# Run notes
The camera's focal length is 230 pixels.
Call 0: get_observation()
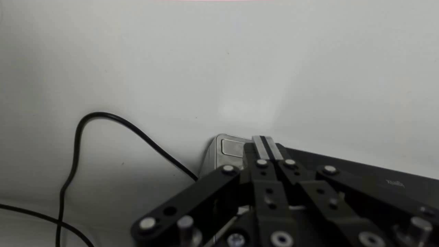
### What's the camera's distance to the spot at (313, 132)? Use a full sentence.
Along the camera's viewing axis, the spot at (313, 132) is 32.4 cm out.

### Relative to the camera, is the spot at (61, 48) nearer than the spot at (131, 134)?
Yes

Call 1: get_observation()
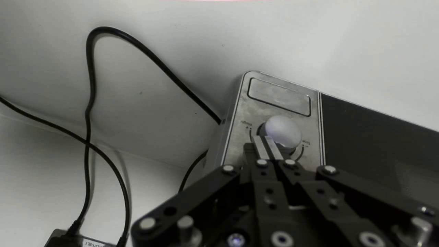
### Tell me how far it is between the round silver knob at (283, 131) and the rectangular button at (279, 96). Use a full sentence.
Measured point to point, the round silver knob at (283, 131) and the rectangular button at (279, 96) are 4.9 cm apart.

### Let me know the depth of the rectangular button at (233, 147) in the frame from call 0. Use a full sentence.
Along the camera's viewing axis, the rectangular button at (233, 147) in the frame from call 0 is 28.6 cm out.

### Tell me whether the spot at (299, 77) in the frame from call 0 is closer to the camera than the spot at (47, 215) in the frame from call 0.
Yes

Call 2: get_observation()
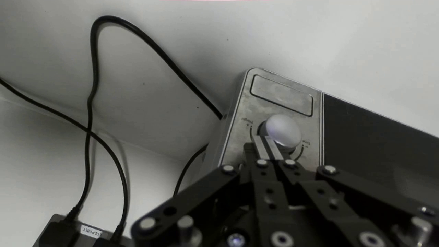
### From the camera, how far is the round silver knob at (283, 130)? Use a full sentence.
Looking through the camera, the round silver knob at (283, 130) is about 17.9 cm away.

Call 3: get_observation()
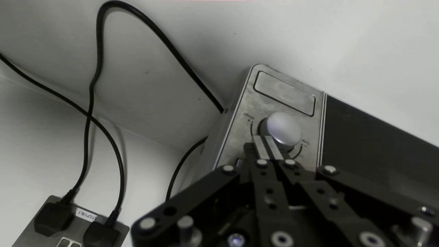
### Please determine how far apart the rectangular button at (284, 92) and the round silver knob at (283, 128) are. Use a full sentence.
Measured in 3D, the distance from the rectangular button at (284, 92) to the round silver knob at (283, 128) is 5.0 cm.

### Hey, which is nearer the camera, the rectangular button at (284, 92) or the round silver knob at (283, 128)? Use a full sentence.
Of the rectangular button at (284, 92) and the round silver knob at (283, 128), the shallower in depth is the round silver knob.

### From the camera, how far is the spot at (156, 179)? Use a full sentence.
The distance between the lens and the spot at (156, 179) is 45.2 cm.

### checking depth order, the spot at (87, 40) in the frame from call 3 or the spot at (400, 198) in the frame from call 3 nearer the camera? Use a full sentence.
Comparing how far the spot at (87, 40) in the frame from call 3 and the spot at (400, 198) in the frame from call 3 are from the camera, the nearer is the spot at (400, 198) in the frame from call 3.

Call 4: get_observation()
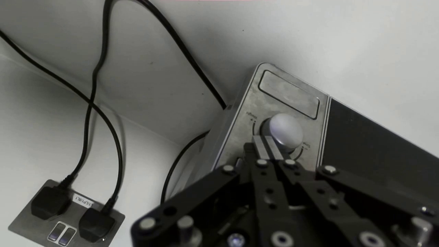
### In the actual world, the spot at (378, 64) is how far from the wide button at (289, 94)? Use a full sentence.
As the crow flies, the spot at (378, 64) to the wide button at (289, 94) is 8.0 cm.

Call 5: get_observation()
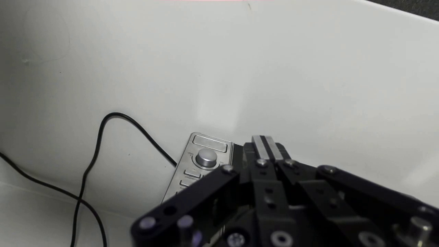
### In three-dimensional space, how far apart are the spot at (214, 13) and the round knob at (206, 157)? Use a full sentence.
The direct distance between the spot at (214, 13) and the round knob at (206, 157) works out to 21.6 cm.

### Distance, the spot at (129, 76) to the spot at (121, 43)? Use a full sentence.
A string stretched from the spot at (129, 76) to the spot at (121, 43) would measure 5.4 cm.

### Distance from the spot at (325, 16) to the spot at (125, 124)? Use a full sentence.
The distance separating the spot at (125, 124) and the spot at (325, 16) is roughly 38.7 cm.

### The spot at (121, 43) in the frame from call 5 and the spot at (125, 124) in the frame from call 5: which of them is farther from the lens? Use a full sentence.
Comparing the spot at (121, 43) in the frame from call 5 with the spot at (125, 124) in the frame from call 5, the object at greater depth is the spot at (125, 124) in the frame from call 5.

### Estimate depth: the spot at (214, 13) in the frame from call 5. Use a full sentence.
From the lens, the spot at (214, 13) in the frame from call 5 is about 34.9 cm away.

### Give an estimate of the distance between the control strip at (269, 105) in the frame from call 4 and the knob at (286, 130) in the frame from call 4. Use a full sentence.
The knob at (286, 130) in the frame from call 4 lies at a distance from the control strip at (269, 105) in the frame from call 4 of about 3.0 cm.

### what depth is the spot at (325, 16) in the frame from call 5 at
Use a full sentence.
The spot at (325, 16) in the frame from call 5 is at a depth of 33.4 cm.

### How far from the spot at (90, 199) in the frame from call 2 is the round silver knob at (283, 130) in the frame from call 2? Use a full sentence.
The segment joining the round silver knob at (283, 130) in the frame from call 2 and the spot at (90, 199) in the frame from call 2 has a length of 38.0 cm.

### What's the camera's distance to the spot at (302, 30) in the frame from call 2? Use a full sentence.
Measured from the camera, the spot at (302, 30) in the frame from call 2 is 20.5 cm away.

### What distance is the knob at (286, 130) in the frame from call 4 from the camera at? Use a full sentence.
Looking through the camera, the knob at (286, 130) in the frame from call 4 is about 17.9 cm away.

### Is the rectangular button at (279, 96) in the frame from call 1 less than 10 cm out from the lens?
No

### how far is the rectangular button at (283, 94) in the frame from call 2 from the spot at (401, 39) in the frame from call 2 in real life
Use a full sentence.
distance from the spot at (401, 39) in the frame from call 2 to the rectangular button at (283, 94) in the frame from call 2 is roughly 10.1 cm

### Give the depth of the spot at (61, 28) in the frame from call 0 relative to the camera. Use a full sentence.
Seen from the camera, the spot at (61, 28) in the frame from call 0 lies at a depth of 24.1 cm.

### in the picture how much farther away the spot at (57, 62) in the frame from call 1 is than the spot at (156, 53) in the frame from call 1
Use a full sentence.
The front-to-back separation from the spot at (156, 53) in the frame from call 1 back to the spot at (57, 62) in the frame from call 1 is 4.7 cm.

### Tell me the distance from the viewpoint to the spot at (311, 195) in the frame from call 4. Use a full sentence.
The range from the camera to the spot at (311, 195) in the frame from call 4 is 9.4 cm.

